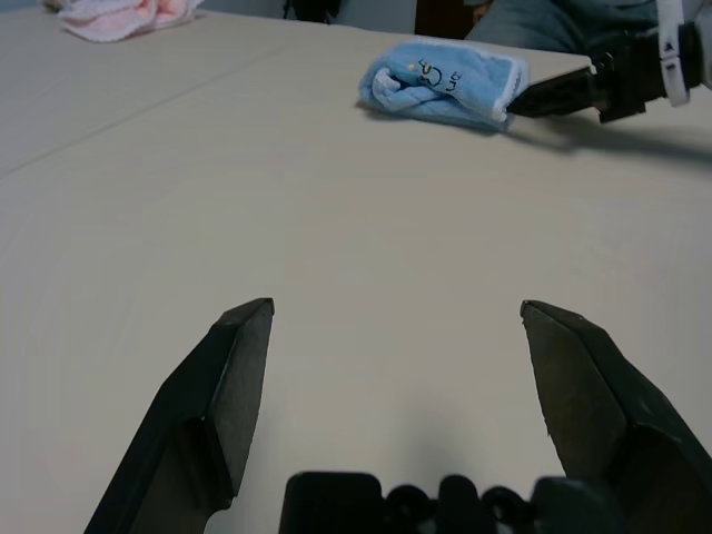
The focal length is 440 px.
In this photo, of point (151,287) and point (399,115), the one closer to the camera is point (151,287).
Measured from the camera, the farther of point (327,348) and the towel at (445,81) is the towel at (445,81).
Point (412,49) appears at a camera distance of 437 millimetres.
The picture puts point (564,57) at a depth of 622 millimetres.
